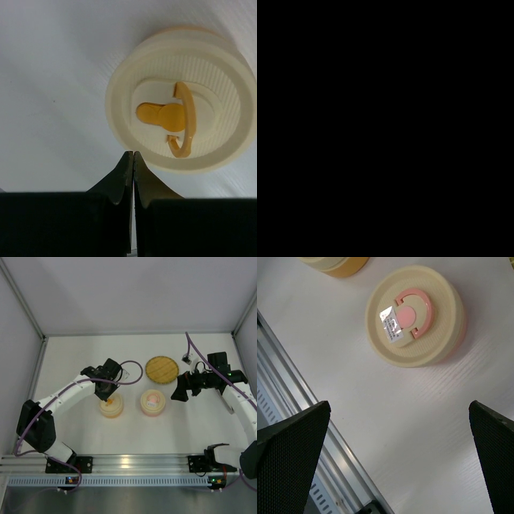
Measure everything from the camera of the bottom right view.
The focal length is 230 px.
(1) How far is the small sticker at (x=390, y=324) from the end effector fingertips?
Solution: approx. 14.5 cm
